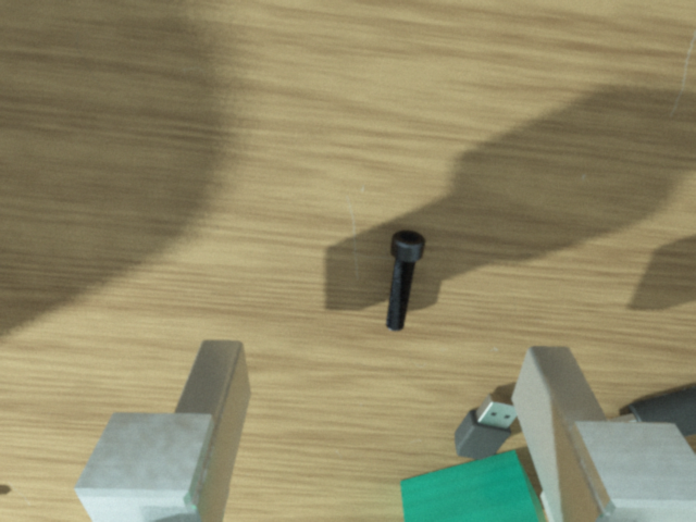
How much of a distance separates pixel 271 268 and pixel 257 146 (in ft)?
0.123

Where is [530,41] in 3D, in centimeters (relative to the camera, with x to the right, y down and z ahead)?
(4.1, -4.9, 10.3)

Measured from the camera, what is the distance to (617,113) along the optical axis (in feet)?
0.369

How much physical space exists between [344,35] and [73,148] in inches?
2.89

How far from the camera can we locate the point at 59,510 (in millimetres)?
213

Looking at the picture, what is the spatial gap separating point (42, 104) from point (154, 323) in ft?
0.231

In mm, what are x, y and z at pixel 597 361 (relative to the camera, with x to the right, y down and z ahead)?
(87, 35, 160)

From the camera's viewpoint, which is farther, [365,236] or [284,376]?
[284,376]

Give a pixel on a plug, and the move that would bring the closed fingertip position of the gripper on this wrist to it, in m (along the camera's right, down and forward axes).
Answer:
[666,410], offset (0.102, 0.021, 0.031)

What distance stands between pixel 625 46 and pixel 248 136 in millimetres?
90

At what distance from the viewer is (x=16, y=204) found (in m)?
0.126

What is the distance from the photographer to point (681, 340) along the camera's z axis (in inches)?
6.08

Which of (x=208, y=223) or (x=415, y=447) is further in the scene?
(x=415, y=447)

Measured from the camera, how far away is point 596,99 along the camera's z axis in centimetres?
11.0

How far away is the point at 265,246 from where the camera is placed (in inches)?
5.24

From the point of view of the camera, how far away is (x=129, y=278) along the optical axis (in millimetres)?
140

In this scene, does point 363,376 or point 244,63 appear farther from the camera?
point 363,376

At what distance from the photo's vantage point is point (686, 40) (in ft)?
0.339

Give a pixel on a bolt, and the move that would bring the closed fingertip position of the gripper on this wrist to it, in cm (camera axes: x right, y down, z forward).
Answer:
(404, 270), offset (0.6, -2.9, -0.2)
